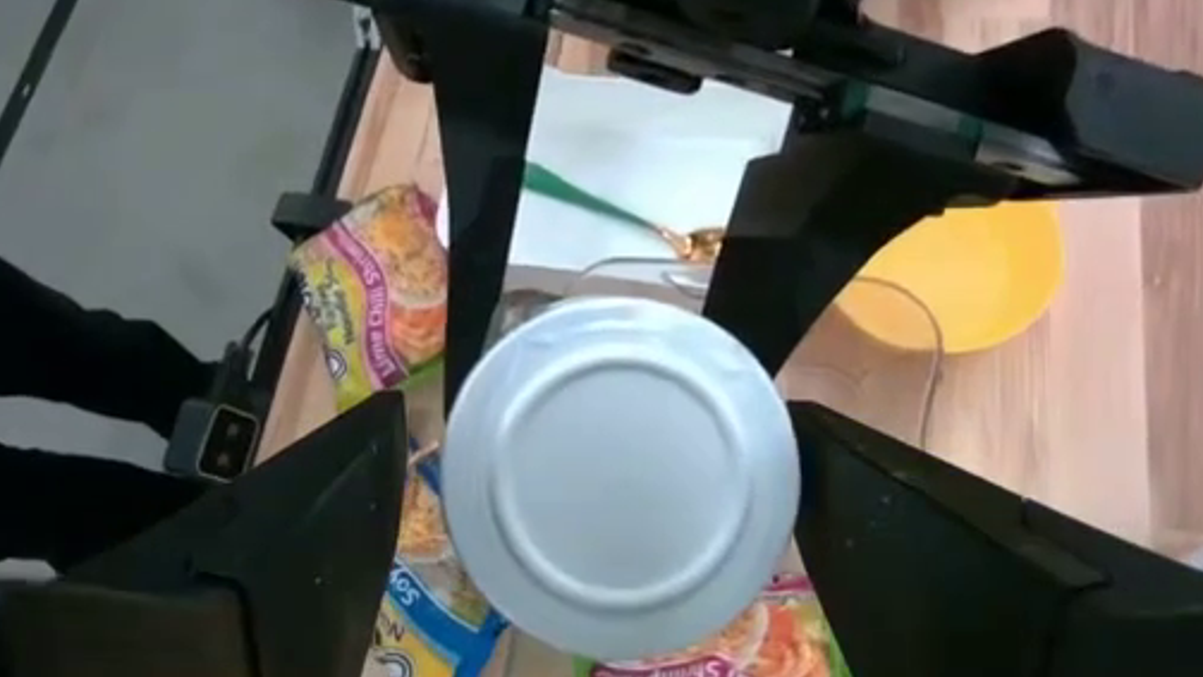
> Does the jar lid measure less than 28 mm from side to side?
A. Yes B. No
B.
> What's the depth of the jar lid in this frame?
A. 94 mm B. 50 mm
A.
